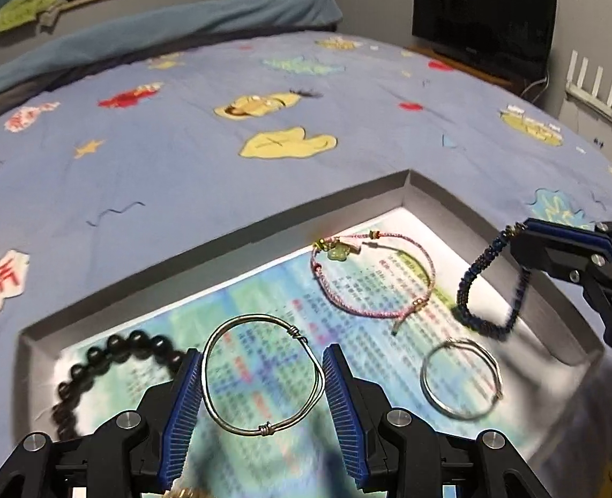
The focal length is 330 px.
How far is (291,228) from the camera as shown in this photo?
0.212m

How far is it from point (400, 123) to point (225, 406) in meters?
0.380

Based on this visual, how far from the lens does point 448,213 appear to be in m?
0.223

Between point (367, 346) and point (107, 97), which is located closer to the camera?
point (367, 346)

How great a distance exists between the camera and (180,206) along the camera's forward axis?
0.261m

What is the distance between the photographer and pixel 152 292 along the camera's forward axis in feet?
0.585

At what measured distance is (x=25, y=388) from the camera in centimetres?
11.9

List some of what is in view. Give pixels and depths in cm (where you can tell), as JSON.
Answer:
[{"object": "plain silver bangle", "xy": [461, 380]}, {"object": "grey tray", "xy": [212, 254], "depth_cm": 18.9}, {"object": "bed", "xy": [158, 146], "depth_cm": 34.6}, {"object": "pink cord bracelet", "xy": [373, 275]}, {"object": "black bead bracelet", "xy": [89, 372]}, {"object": "printed blue-green sheet", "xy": [266, 350], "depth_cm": 17.3}]

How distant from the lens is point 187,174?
0.298 m

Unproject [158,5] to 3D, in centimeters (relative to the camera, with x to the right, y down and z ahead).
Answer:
(-83.9, -154.6, 148.8)

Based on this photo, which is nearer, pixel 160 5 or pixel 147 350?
pixel 147 350

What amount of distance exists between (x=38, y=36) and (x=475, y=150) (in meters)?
2.193

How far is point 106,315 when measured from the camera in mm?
166

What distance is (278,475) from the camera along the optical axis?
0.410 ft

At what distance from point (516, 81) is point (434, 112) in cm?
107.1

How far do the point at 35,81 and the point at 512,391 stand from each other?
112.3 centimetres

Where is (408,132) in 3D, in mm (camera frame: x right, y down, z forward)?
(127, -142, 373)

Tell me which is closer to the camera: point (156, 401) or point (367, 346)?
point (156, 401)
